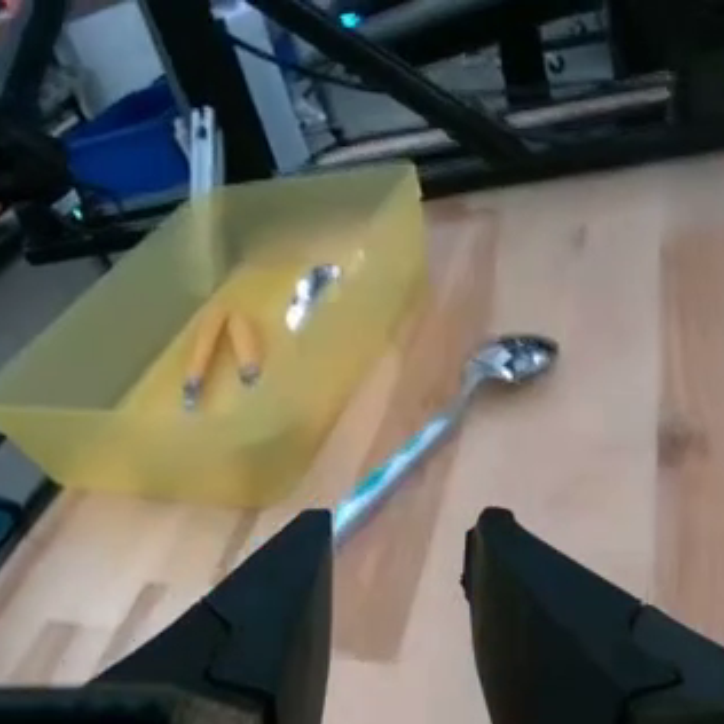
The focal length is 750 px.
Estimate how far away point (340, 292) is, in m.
0.396
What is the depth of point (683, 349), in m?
0.360
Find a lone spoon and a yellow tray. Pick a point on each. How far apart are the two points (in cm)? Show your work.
Lone spoon: at (438, 425), depth ~ 36.2 cm
Yellow tray: at (136, 436), depth ~ 35.8 cm
Gap across the image ~ 14.6 cm
Depth gap = 36.2 - 35.8 = 0.4 cm
Total distance = sqrt(gap across the image**2 + depth gap**2) = sqrt(14.6**2 + 0.4**2) = 14.6 cm
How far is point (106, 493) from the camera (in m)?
0.419
